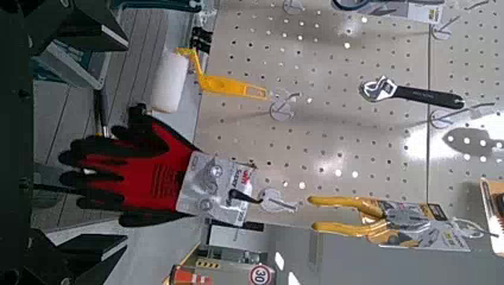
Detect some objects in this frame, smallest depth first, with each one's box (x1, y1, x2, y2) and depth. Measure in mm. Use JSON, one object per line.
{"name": "yellow handled pliers", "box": [308, 196, 429, 236], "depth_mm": 326}
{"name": "yellow handled paint roller", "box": [176, 48, 269, 101], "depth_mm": 346}
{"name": "metal pegboard hook", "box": [451, 217, 499, 239], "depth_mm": 353}
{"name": "metal pegboard hook", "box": [270, 93, 302, 121], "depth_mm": 432}
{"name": "metal pegboard hook", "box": [429, 102, 496, 129], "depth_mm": 446}
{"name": "metal pegboard hook", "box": [430, 15, 461, 40], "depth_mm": 478}

